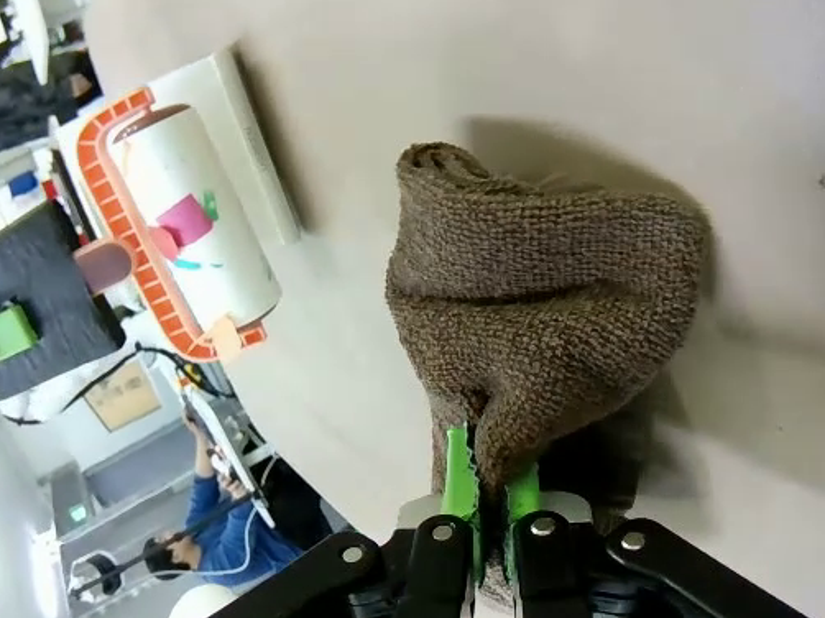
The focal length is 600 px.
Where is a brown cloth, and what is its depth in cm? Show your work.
Location: (539, 303)
Edge pixels: (495, 497), (556, 191)
Size in the image = √((556 - 495)² + (497 - 191)²) = 312 px
Real size ≈ 6.3 cm
Depth = focal length · real size / size in the image = 600 · 6.3 / 312 = 12.1 cm
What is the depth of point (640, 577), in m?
0.082
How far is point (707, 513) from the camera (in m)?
0.150
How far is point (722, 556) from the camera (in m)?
0.149
